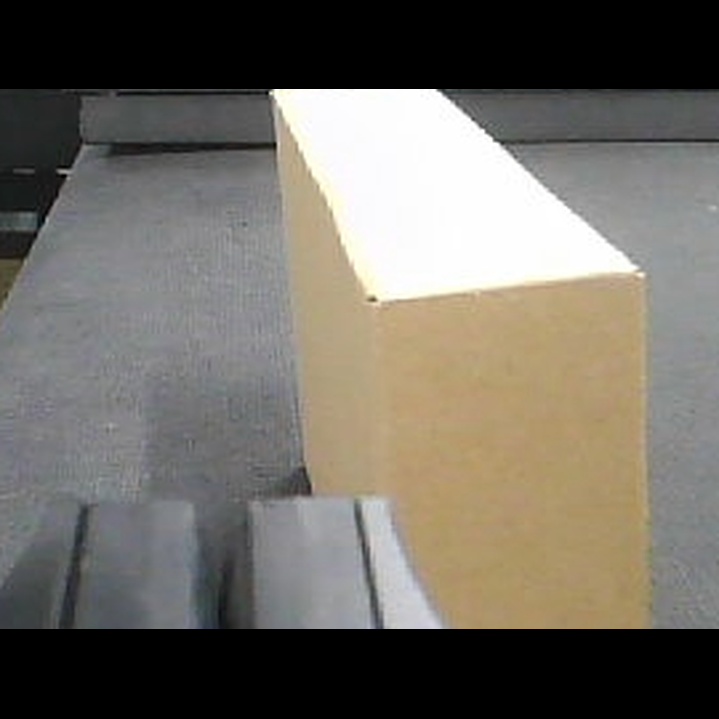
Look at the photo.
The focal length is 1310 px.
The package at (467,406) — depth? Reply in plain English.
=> The camera sees the package at (467,406) at a depth of 26.7cm.
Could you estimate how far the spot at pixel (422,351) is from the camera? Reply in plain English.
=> The spot at pixel (422,351) appears at a camera distance of 26.1cm.
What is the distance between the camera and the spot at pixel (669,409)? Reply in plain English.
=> The scene depth at the spot at pixel (669,409) is 56.4cm.
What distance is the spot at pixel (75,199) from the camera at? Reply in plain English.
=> The depth of the spot at pixel (75,199) is 85.6cm.
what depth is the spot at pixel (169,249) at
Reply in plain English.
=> The spot at pixel (169,249) lies at roughly 75.2cm from the camera.
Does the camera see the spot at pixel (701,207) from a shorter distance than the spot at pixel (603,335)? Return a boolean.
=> false
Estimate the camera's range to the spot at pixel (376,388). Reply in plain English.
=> The photo places the spot at pixel (376,388) at a depth of 26.9cm.
